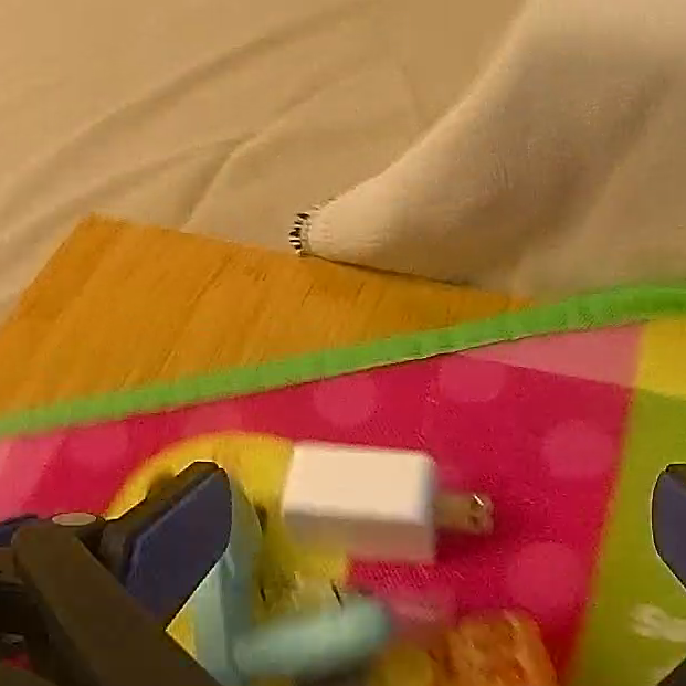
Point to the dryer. No dryer visible.
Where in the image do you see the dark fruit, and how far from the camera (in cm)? No dark fruit visible.
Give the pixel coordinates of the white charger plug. [361, 504]
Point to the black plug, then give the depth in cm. Black plug not found.
